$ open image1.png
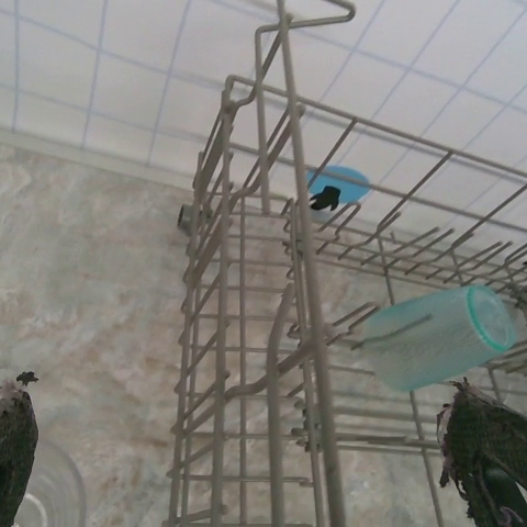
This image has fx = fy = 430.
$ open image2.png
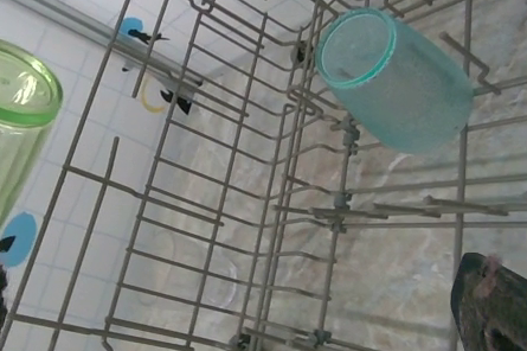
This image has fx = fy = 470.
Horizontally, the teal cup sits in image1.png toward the right.
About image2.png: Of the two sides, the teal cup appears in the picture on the right.
